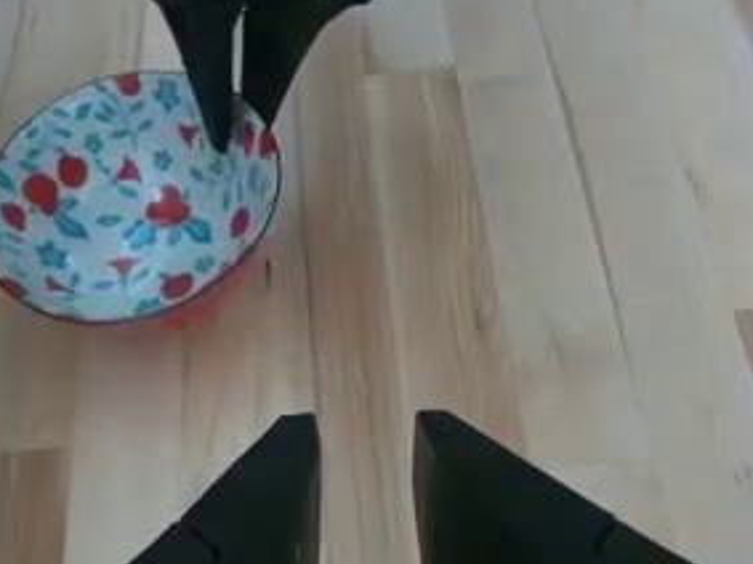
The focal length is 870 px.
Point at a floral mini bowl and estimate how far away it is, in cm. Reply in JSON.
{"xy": [123, 216], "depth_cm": 38.3}
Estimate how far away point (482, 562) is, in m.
0.08
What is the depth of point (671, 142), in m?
0.38
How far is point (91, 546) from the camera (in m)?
0.32
